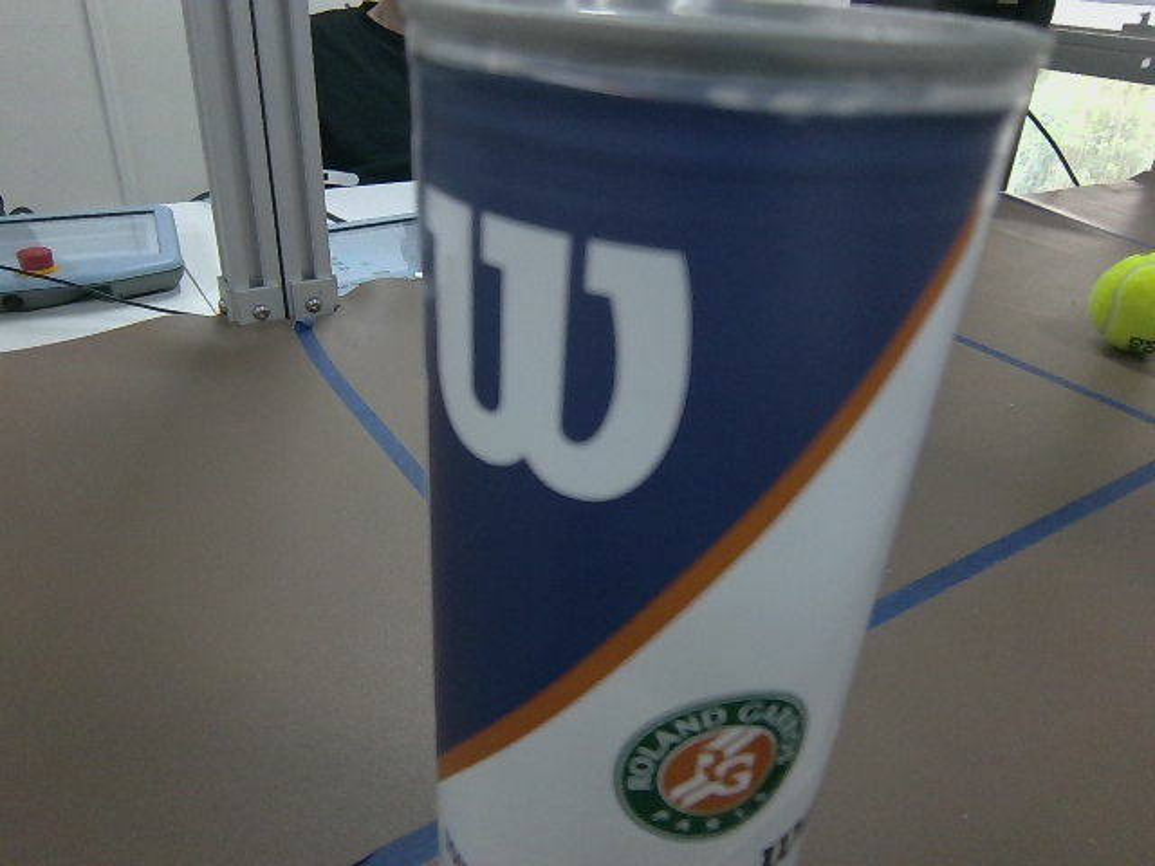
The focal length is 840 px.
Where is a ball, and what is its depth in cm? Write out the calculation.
Position in the image: (1121, 305)
Edge pixels: (1121, 260), (1121, 349)
Apparent size = 349 - 260 = 89 px
Actual size ~ 5.9 cm
Depth = focal length * actual size / apparent size = 840 * 5.9 / 89 = 55.7 cm
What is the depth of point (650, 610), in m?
0.10
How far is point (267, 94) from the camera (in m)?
0.47
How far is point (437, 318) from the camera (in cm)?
10.5
